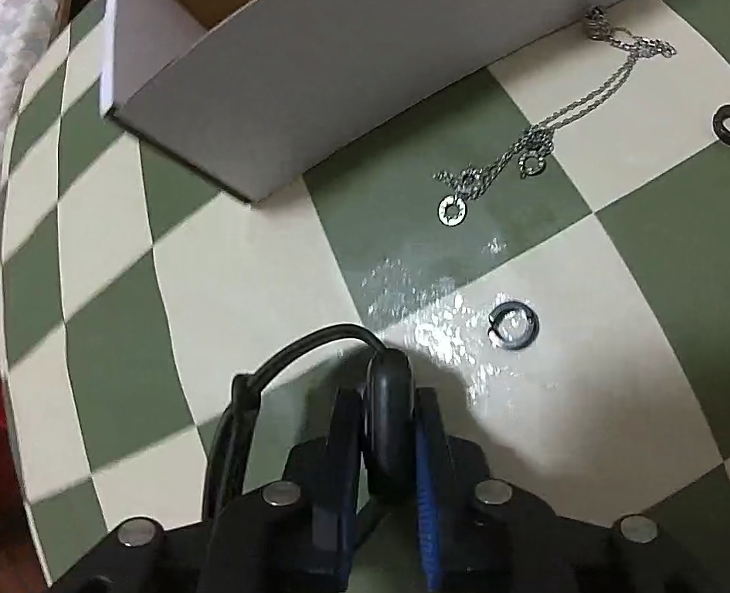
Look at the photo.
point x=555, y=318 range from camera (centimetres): 12.7
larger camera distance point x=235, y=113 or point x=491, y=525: point x=235, y=113
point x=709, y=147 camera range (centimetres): 11.5
